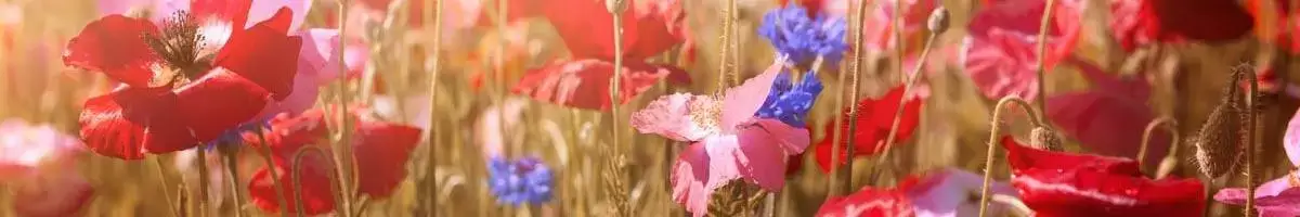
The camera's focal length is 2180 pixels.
Q: what is distance of the pink petal at (x=672, y=117) to the camera
I need it in millimeters.
A: 672 millimetres
Q: Would you say the red petal at (x=589, y=83) sits under 1000 millimetres away from the camera? Reply YES or NO.
A: YES
Q: From the viewpoint of this shot, is the spot at (x=623, y=56) under 2000 millimetres away? Reply YES or NO.
A: YES
Q: How far back from the lens is the spot at (x=599, y=47)? I need it in millimeters.
A: 774 millimetres
Q: Based on this photo, what's the distance between the red petal at (x=589, y=83) and the pink petal at (x=672, y=117)? I need it in millimeters.
A: 82 millimetres
Q: Measure the spot at (x=623, y=56) to the spot at (x=599, y=47), straight line. I need it in millimeters.
A: 14 millimetres
Q: How far from the camera would you say the spot at (x=113, y=36) is? I need it in millimeters.
A: 684 millimetres
Q: what is distance of the spot at (x=263, y=81) to the camera
I need it in millimeters.
A: 669 millimetres
